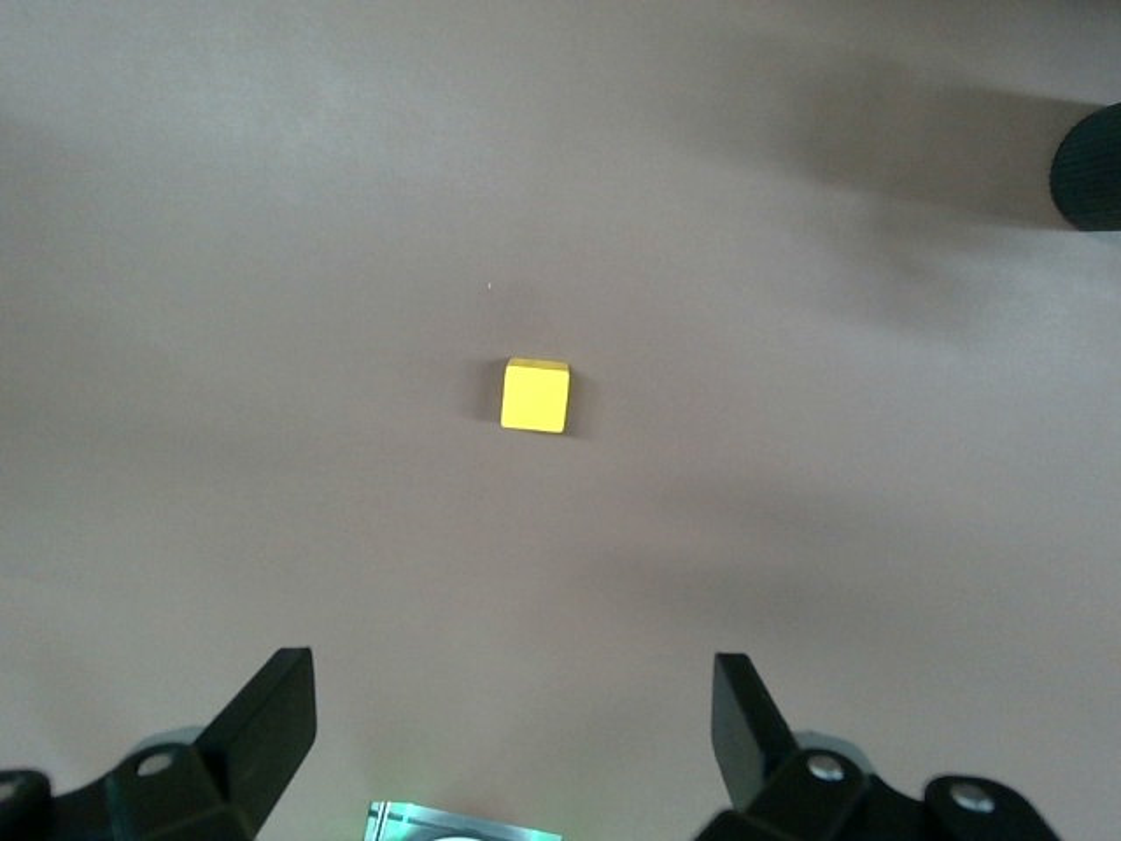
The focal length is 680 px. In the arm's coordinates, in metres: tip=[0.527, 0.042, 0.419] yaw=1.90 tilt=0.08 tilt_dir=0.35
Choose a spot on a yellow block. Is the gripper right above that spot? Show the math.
Yellow block: pixel (535, 393)
Going straight down, the gripper lands at: (545, 408)
Gap right in the image ≈ -0.007 m
Gap up in the image ≈ 0.012 m
Image right, in the arm's axes = (cos(yaw), sin(yaw)) = (cos(1.90), sin(1.90)) = (-0.323, 0.946)
Image up, in the arm's axes = (-sin(yaw), cos(yaw)) = (-0.946, -0.323)
Move = gap right × image right + gap up × image up = -0.007 × (-0.323, 0.946) + 0.012 × (-0.946, -0.323) = (-0.009, -0.010) m
Target = tip + move = (0.527, 0.042) + (-0.009, -0.010) = (0.518, 0.032) m
Length of the move = √((-0.009)² + (-0.010)²) = 0.013 m
Lined up (within 0.02 m)? 0.013 < 0.02, so yes
